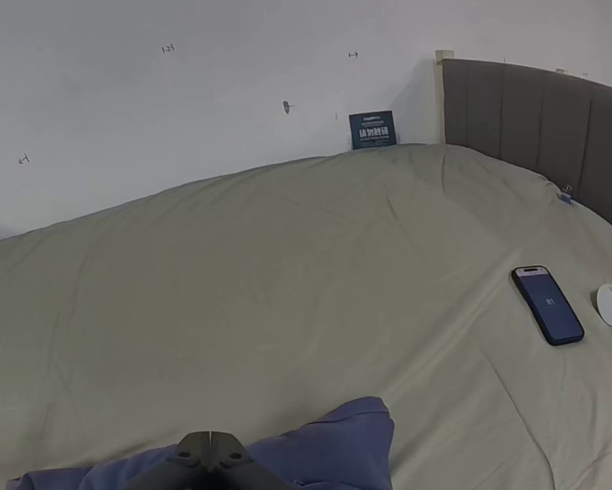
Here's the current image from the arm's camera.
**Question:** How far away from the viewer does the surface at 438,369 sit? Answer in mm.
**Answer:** 364 mm

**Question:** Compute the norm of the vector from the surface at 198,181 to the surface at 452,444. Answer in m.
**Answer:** 1.099 m

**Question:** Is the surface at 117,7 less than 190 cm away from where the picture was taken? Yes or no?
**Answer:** Yes

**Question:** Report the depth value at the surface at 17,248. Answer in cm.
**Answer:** 79.0 cm

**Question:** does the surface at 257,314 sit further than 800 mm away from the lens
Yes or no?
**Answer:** No

